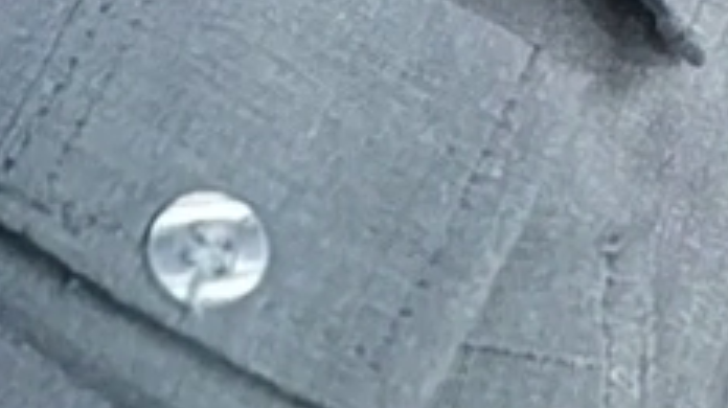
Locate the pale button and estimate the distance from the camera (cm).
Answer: (205, 246), 11 cm
